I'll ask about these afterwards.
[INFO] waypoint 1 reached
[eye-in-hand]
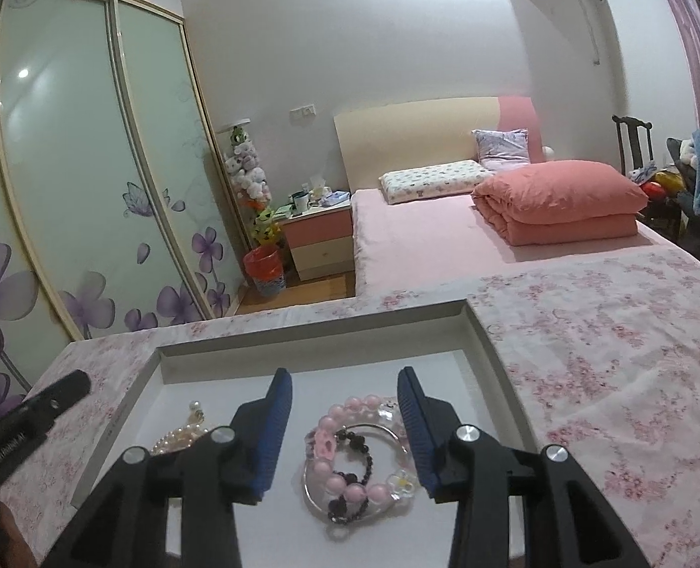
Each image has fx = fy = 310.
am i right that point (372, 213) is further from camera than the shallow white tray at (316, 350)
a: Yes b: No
a: Yes
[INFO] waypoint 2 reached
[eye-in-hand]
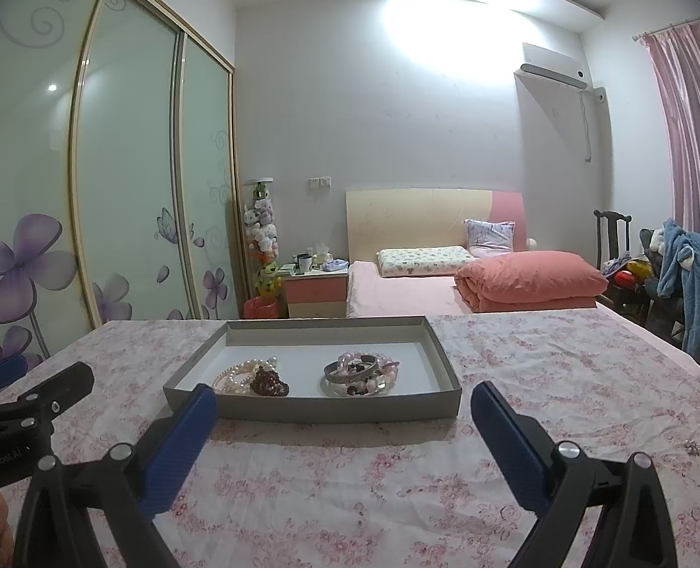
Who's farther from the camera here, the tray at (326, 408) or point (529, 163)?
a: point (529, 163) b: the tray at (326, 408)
a: point (529, 163)
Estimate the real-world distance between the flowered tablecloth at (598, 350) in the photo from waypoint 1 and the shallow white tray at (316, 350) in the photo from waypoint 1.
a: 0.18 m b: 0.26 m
b: 0.26 m
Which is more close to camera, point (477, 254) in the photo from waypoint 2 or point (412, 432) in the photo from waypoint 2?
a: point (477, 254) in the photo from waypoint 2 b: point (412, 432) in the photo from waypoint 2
b: point (412, 432) in the photo from waypoint 2
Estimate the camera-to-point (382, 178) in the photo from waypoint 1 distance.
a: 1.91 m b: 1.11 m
a: 1.91 m
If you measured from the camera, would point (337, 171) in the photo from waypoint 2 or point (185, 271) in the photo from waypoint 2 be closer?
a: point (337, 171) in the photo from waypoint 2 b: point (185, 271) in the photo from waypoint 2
b: point (185, 271) in the photo from waypoint 2
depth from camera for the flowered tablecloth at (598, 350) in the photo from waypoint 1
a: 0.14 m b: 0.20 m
b: 0.20 m
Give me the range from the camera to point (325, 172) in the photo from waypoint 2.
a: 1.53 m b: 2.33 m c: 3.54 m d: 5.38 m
b: 2.33 m
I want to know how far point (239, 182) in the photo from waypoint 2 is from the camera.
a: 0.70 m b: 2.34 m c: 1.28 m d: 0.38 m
b: 2.34 m
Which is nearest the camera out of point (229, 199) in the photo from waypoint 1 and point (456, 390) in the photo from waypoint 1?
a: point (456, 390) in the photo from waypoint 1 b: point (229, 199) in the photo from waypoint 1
a: point (456, 390) in the photo from waypoint 1
